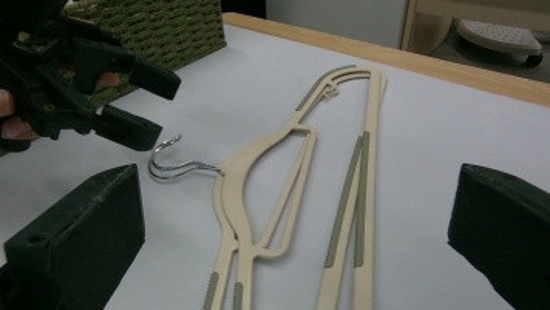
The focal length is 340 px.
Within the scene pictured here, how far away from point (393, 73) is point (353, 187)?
0.21 meters

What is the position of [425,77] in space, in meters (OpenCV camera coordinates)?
(0.183, -0.094, 0.412)

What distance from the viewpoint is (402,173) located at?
0.967 ft

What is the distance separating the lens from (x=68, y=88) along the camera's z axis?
227mm

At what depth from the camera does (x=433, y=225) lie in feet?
0.83

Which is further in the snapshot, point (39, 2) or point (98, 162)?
point (98, 162)

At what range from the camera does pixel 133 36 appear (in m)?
0.41

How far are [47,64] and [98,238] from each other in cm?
22.2

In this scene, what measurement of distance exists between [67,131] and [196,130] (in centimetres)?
15.9

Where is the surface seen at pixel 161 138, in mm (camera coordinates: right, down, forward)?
(-123, -18, 360)

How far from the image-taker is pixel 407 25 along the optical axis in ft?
4.68

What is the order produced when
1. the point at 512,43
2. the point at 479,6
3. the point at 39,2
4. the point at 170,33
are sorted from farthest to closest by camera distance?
the point at 512,43, the point at 479,6, the point at 170,33, the point at 39,2

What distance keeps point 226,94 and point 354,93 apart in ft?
0.51

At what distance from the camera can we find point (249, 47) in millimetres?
525

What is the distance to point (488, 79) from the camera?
0.44 meters

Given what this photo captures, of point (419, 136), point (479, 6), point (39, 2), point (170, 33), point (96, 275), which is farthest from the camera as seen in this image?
point (479, 6)

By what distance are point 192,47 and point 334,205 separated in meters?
0.34

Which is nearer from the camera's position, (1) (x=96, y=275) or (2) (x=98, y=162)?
(1) (x=96, y=275)

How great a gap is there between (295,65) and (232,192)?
0.796 feet

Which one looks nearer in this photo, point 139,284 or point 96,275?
point 96,275

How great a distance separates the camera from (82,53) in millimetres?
255

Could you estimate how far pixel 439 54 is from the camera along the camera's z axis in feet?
5.74

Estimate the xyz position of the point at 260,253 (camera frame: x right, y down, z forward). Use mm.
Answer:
(-11, 71, 241)
